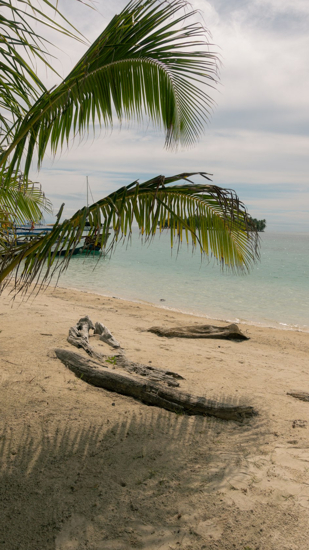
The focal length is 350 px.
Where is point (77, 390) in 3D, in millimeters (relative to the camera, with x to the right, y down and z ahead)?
(-807, 1211, 3677)

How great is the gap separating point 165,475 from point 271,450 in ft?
3.21

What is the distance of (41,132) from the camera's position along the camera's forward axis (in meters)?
2.77

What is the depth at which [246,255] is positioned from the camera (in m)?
3.36

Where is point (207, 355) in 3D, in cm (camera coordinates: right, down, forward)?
(88, 132, 578)

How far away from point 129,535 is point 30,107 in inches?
121

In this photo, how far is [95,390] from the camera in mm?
3742

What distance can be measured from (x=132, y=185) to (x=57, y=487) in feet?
7.19

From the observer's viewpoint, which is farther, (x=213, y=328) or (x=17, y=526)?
(x=213, y=328)

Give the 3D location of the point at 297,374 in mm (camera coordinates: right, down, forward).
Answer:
(2151, 1485, 5254)

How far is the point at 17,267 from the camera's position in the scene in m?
2.80

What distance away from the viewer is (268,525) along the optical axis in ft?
7.16

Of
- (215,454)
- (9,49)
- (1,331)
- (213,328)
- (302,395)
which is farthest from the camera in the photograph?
(213,328)

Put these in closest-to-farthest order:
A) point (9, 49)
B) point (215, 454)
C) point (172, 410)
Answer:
point (9, 49), point (215, 454), point (172, 410)

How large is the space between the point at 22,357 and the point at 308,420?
10.9ft

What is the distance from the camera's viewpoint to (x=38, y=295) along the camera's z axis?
1061 centimetres

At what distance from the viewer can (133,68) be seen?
3.01 metres

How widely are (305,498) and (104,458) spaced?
57.6 inches

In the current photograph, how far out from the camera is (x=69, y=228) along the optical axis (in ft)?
7.96

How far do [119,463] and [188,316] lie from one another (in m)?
7.42

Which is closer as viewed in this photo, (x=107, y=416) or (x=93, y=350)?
(x=107, y=416)

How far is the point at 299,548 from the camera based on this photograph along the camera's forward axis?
6.67ft

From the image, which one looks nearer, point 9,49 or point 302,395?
point 9,49
